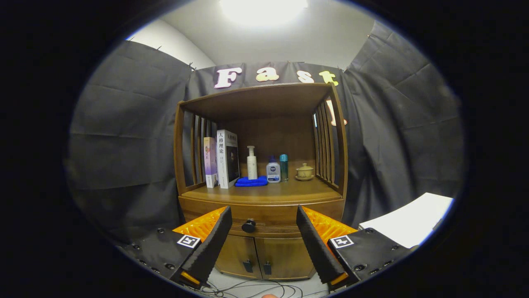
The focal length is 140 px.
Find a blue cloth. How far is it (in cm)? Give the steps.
Position in the image: (243, 182)
Edge pixels: (236, 182), (267, 180)
Apparent span = √((267 − 236)² + (182 − 180)²) = 31 px
Actual span ≈ 13.3 cm
Distance = focal length × actual span ÷ apparent span = 140 × 13.3 ÷ 31 = 60.1 cm
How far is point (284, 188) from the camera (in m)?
0.49
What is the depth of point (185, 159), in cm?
93.0
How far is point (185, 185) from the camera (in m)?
0.43
